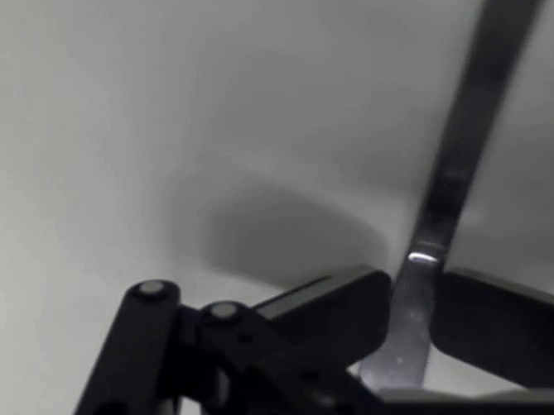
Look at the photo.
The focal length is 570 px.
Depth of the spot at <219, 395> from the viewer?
around 11.0 cm
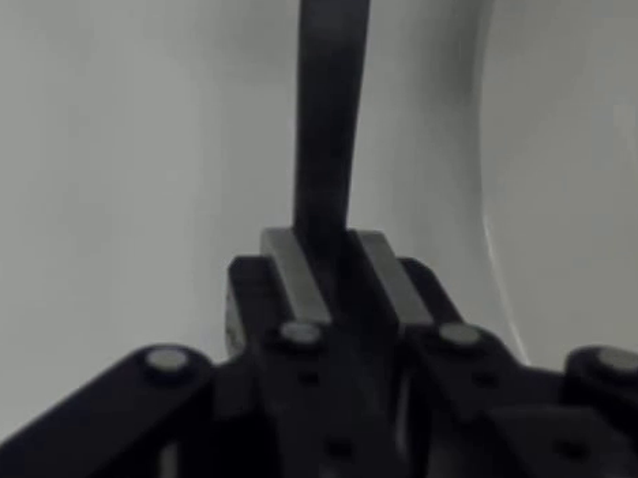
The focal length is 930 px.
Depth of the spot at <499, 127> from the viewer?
around 18.9 cm
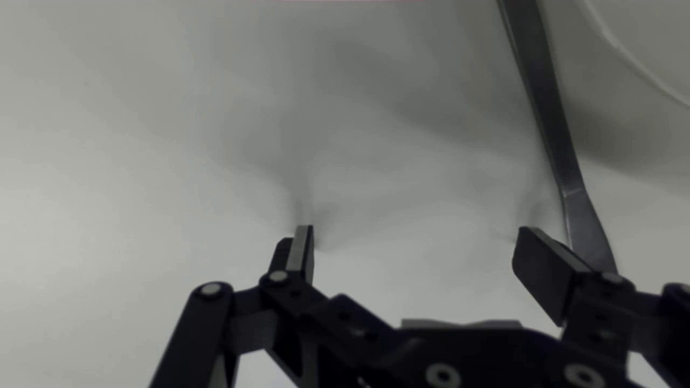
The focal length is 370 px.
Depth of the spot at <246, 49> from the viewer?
around 13.7 cm
